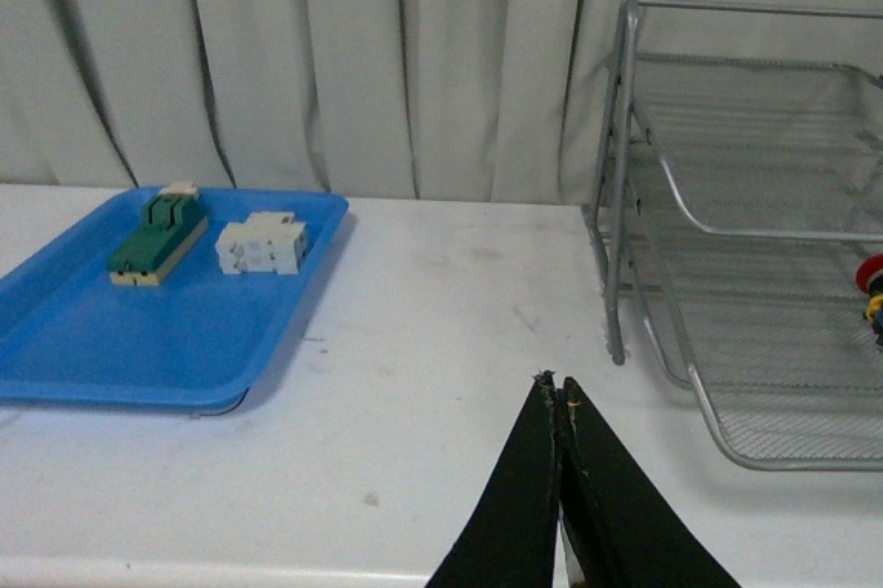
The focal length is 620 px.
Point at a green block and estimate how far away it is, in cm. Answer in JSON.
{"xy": [158, 240], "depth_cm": 59.0}
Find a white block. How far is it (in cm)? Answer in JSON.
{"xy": [263, 246], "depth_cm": 58.6}
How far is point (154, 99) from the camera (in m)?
0.664
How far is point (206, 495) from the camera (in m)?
0.382
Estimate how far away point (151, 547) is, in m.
0.352
